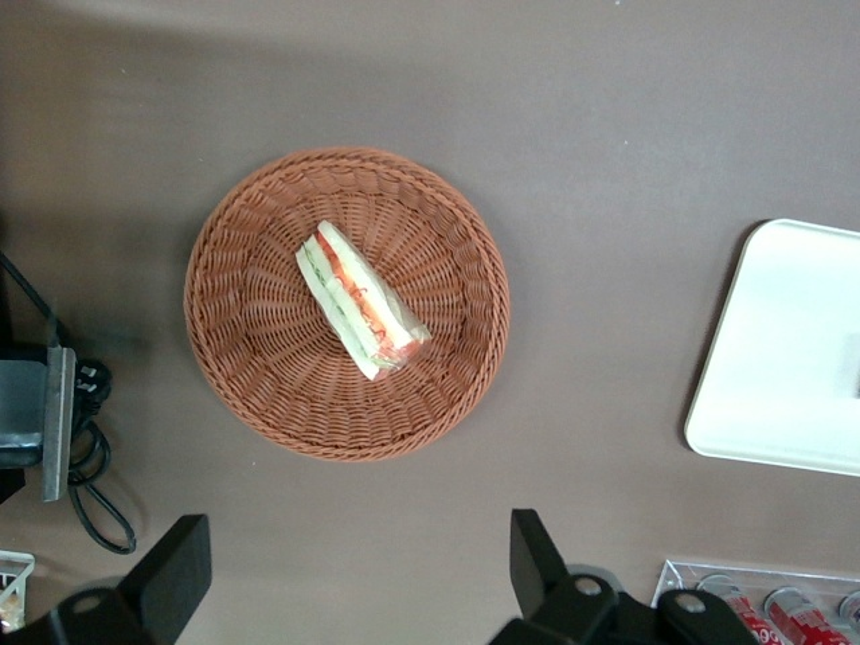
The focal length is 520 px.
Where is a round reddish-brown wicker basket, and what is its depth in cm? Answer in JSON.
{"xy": [242, 363], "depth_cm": 51.0}
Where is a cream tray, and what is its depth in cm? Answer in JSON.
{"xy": [793, 403], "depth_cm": 58.6}
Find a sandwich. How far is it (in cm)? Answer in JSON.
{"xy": [360, 301], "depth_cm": 42.9}
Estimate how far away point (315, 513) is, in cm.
59.4
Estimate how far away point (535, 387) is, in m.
0.57
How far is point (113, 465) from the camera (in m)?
0.56
